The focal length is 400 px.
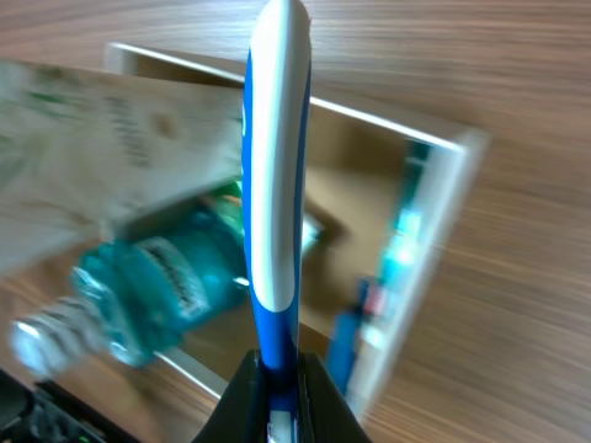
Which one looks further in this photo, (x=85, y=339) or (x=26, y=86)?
(x=85, y=339)

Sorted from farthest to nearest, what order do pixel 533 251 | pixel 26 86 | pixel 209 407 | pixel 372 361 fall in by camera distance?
pixel 209 407
pixel 533 251
pixel 372 361
pixel 26 86

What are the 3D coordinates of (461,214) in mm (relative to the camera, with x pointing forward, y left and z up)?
(246, -102, 4)

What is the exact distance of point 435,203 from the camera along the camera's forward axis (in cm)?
15.5

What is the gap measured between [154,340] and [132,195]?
0.363ft

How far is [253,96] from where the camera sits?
63mm

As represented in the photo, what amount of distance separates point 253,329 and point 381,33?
22.7 centimetres

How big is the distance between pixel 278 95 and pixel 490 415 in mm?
290

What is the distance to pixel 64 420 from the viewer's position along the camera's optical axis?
538 mm

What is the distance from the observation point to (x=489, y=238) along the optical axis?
24.2cm

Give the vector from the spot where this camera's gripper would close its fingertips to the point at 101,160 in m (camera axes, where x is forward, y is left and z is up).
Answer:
(0.058, 0.074, 0.058)

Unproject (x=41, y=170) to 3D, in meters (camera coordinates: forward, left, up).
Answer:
(0.138, 0.089, 0.018)

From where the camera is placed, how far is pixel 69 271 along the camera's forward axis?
482mm

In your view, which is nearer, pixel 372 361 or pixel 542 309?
pixel 372 361

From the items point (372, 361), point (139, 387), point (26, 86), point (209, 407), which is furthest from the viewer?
point (139, 387)

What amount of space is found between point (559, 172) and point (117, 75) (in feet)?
0.741

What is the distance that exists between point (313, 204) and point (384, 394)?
0.155 meters

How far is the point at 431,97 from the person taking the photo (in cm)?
23.8

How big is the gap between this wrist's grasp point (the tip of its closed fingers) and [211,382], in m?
0.183

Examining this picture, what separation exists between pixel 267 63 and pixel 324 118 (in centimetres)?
21.9

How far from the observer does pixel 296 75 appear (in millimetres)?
61

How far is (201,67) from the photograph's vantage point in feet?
0.644

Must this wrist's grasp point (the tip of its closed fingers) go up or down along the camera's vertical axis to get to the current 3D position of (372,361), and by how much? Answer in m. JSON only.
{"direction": "down", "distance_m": 0.030}

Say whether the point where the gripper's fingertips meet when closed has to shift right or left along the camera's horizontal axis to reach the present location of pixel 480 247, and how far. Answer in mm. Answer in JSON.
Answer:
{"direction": "right", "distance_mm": 115}

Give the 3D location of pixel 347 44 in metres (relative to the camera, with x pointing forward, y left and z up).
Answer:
(0.254, -0.033, 0.113)

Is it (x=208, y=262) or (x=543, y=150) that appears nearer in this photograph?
(x=543, y=150)

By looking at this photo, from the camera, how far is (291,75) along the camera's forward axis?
0.061 meters
